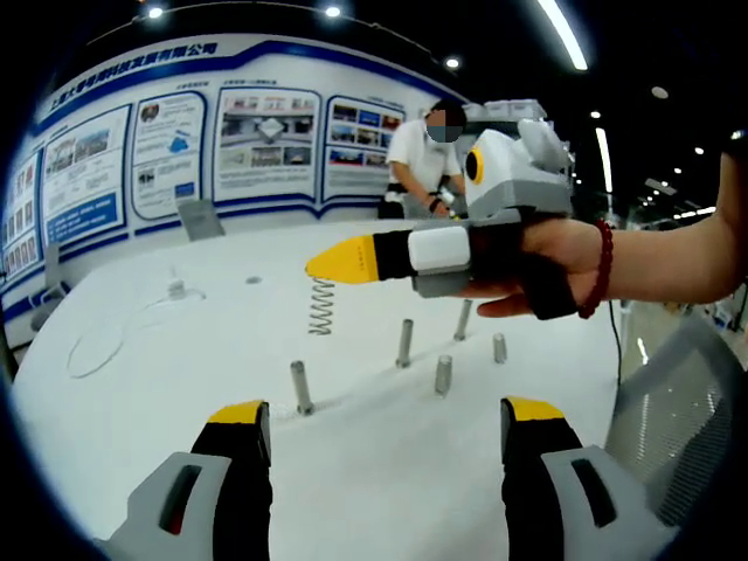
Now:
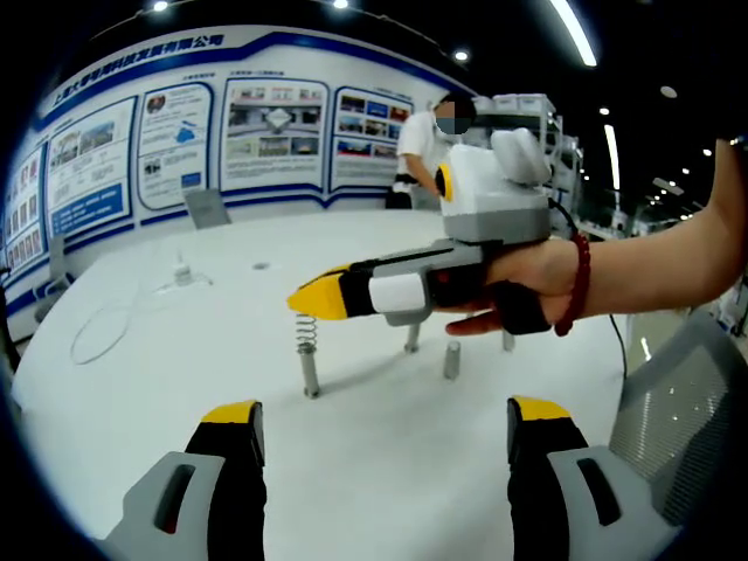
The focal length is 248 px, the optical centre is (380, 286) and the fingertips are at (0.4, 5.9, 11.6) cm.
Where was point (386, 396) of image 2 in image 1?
[378, 412]
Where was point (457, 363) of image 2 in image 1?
[448, 376]
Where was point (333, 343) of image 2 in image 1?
[324, 360]
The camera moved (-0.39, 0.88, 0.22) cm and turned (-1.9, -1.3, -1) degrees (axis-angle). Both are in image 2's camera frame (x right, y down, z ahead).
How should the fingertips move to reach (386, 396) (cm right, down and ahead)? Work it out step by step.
In image 1: (378, 412)
Lens distortion: small
Corrected for the turn = (378, 412) rotated by (1.9, 1.3, 1) degrees = (382, 402)
Parallax in y = 402 - 396 = 6 px, too small to triangulate
Estimated depth ≈ 21.3 cm
Right of the camera ≈ 0.5 cm
Down from the camera ≈ 10.2 cm
Offset = (right, down, depth) - fingertips = (0.5, 10.2, 21.3) - (0.4, 5.9, 11.6) = (0.1, 4.3, 9.7) cm
Would the fingertips close on that exact spot? no
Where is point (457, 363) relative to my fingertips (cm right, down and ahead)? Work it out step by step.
In image 1: (448, 376)
Lens distortion: small
Corrected for the turn = (448, 376) rotated by (1.9, 1.3, 1) degrees = (452, 369)
Parallax in y = 369 - 363 = 6 px, too small to triangulate
Estimated depth ≈ 24.8 cm
Right of the camera ≈ 8.2 cm
Down from the camera ≈ 8.2 cm
Offset = (right, down, depth) - fingertips = (8.2, 8.2, 24.8) - (0.4, 5.9, 11.6) = (7.8, 2.3, 13.2) cm
Would the fingertips close on that exact spot? no
